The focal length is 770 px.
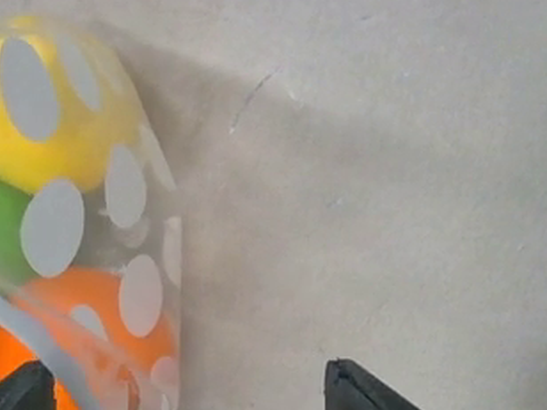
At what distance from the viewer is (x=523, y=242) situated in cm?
30.8

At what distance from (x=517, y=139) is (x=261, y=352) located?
0.14m

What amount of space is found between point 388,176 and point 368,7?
7.0 cm

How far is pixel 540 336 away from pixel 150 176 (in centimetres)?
17.0

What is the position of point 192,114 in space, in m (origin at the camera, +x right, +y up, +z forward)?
(-0.037, 0.040, 0.349)

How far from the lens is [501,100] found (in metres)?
0.31

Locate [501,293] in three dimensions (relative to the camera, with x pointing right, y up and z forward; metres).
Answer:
(0.088, -0.035, 0.310)

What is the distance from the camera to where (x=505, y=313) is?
12.19 inches

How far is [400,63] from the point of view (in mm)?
323

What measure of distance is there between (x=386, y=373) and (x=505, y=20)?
0.484ft

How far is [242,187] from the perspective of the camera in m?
0.34

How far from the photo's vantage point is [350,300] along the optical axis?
327 millimetres

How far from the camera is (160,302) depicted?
0.31 m

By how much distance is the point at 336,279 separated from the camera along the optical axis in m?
0.33

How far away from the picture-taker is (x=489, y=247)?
1.023ft

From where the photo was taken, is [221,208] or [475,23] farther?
[221,208]

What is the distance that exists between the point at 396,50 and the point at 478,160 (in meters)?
0.06

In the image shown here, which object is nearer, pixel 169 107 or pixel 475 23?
pixel 475 23

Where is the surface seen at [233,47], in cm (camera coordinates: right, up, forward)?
(-1.8, 6.9, 34.4)

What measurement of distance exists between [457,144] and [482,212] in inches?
1.12
